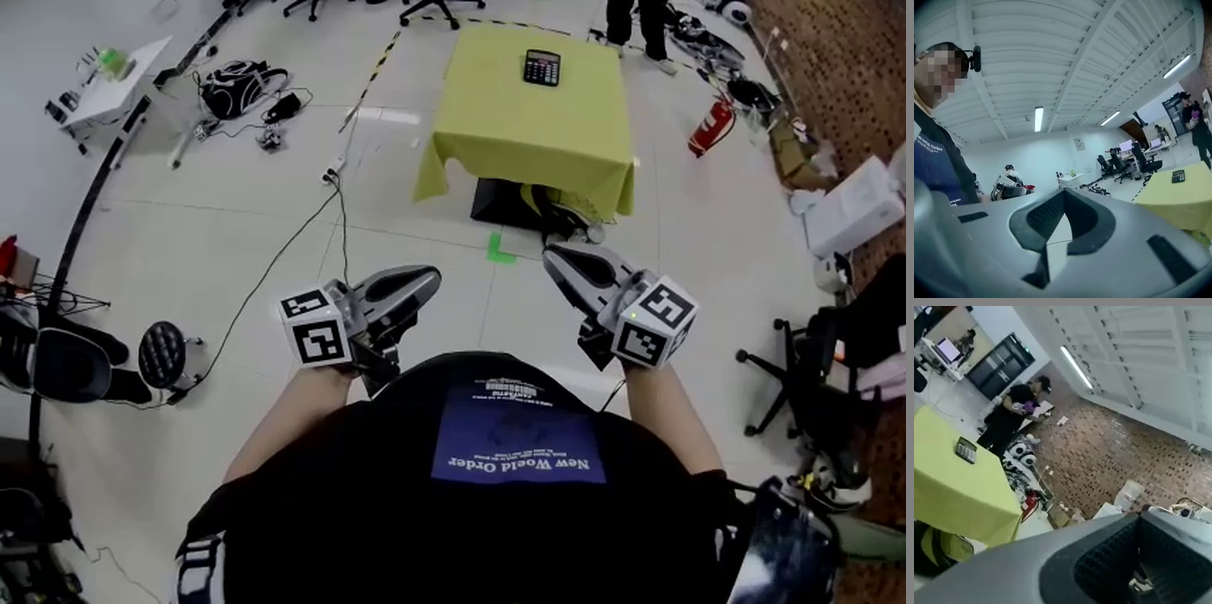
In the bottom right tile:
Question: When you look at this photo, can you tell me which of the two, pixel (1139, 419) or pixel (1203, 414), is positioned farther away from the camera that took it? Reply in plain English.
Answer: Of pixel (1139, 419) and pixel (1203, 414), the one with the larger depth is pixel (1139, 419).

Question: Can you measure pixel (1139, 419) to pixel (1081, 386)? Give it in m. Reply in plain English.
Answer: The estimated distance from pixel (1081, 386) to pixel (1139, 419) is 2.29 m.

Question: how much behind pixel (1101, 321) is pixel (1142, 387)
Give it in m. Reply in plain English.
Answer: The depth gap between pixel (1101, 321) and the farther pixel (1142, 387) is 0.68 m.

